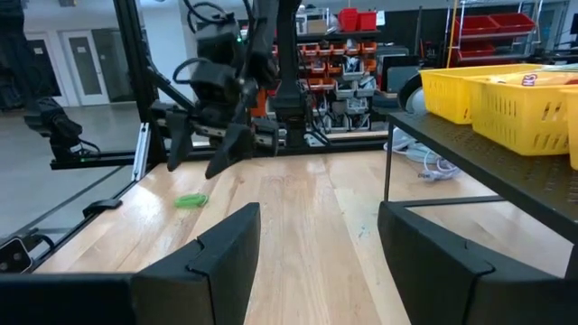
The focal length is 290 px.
the yellow basket @ [518, 112] lateral offset relative to the gripper:
Right 17.1 centimeters
Up or down in image to aim the jaws at the yellow basket @ [518, 112]:
Up
forward distance from the jaw tips along the gripper's pointing direction to the yellow basket @ [518, 112]:
13.3 centimeters
